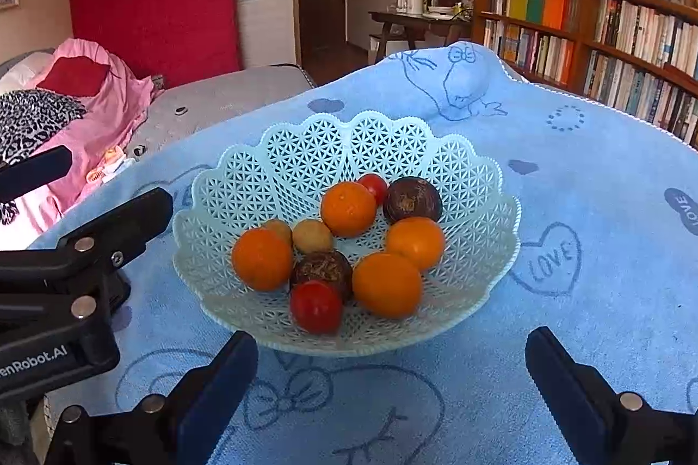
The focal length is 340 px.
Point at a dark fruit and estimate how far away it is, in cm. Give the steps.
Position in the image: (411, 195)
Opposite edges: (385, 200), (440, 198)
Apparent size = sqrt((440 - 385)**2 + (200 - 198)**2) = 55 px
Actual size ~ 3.9 cm
Distance from the camera = focal length * actual size / apparent size = 340 * 3.9 / 55 = 24.1 cm
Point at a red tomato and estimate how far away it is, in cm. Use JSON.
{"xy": [314, 303], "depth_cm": 16.3}
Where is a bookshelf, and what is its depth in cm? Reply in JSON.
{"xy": [583, 33], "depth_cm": 103.4}
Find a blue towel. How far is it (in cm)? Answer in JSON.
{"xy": [671, 281], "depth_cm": 20.5}
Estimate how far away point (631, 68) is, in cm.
92.7
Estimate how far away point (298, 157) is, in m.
0.268
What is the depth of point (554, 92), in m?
0.446
